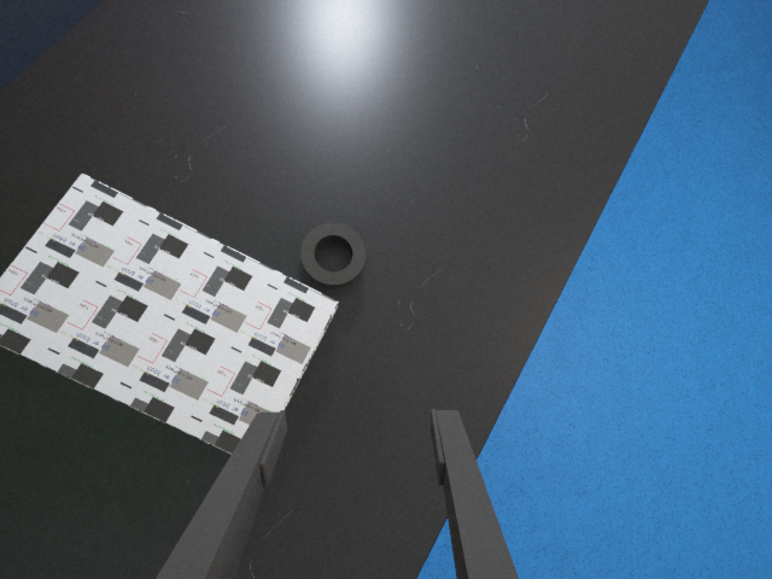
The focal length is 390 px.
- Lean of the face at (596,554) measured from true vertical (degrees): 90
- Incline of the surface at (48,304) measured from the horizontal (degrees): 0
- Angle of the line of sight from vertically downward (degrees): 15
